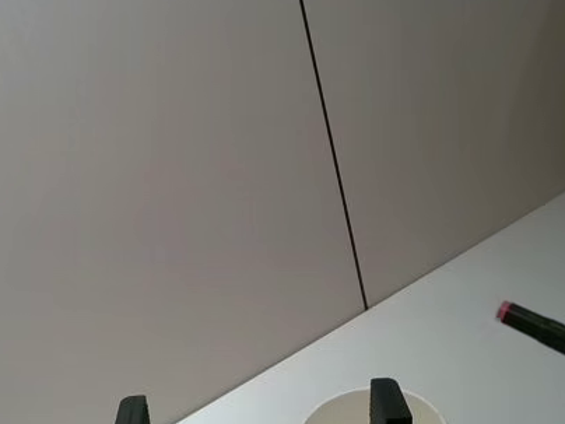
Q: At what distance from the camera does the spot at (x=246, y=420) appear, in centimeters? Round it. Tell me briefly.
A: It's 50 centimeters away.
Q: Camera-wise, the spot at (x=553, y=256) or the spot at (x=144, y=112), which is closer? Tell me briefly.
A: Going with the spot at (x=144, y=112).
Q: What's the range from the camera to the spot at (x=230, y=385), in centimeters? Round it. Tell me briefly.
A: Looks like 56 centimeters.
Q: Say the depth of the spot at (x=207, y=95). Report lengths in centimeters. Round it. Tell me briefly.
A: I'd estimate 50 centimeters.
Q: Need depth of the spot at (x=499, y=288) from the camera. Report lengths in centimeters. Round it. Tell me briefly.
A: Somewhere near 63 centimeters.
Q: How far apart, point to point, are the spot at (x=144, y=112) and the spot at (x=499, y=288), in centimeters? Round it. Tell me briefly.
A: About 43 centimeters.
